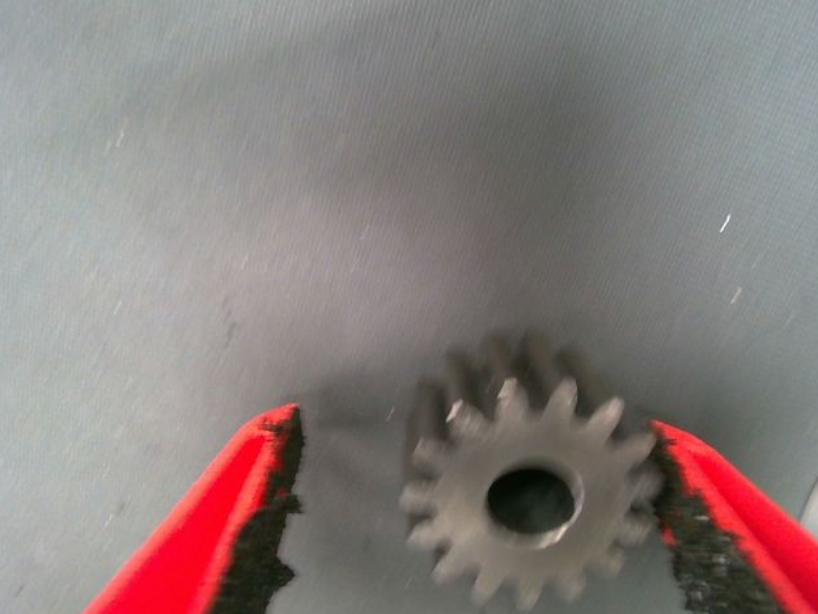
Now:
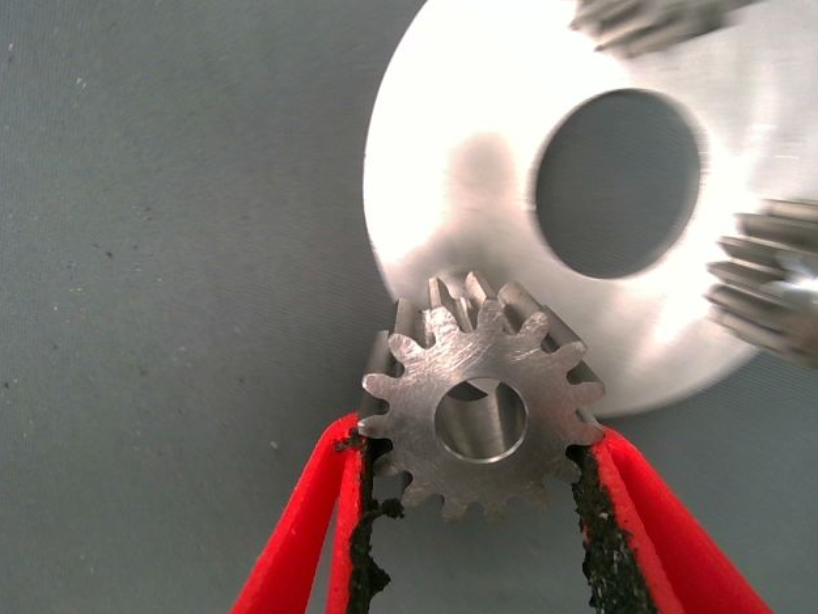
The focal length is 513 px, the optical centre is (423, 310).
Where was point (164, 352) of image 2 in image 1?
out of view
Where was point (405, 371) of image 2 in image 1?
moved
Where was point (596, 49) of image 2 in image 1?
out of view
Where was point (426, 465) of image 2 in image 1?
moved
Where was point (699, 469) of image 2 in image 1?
out of view
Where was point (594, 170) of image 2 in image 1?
out of view
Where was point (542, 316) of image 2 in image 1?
moved
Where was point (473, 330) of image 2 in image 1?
moved
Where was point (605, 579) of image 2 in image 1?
on the gripper
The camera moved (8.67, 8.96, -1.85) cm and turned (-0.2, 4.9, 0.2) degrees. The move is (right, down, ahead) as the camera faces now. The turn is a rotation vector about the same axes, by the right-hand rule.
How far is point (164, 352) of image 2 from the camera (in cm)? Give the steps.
In image 1: out of view, so can't triangulate
Estimated depth ≈ 15.1 cm
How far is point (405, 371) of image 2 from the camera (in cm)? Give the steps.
In image 1: it moved, so can't triangulate
Estimated depth ≈ 8.1 cm
